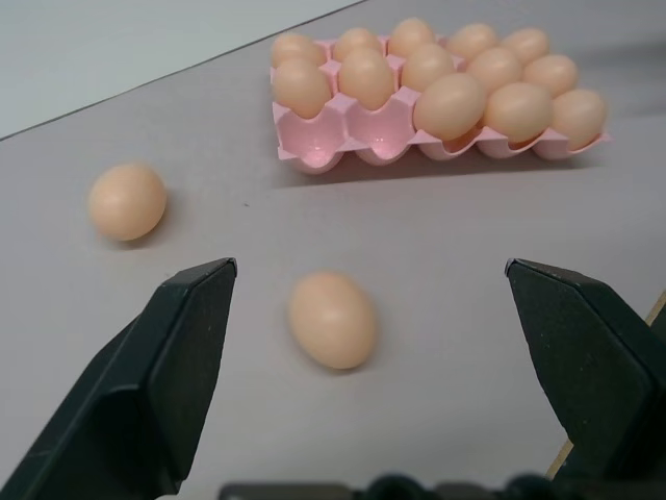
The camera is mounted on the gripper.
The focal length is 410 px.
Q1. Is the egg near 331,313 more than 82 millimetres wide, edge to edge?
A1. no

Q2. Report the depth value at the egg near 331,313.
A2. around 178 millimetres

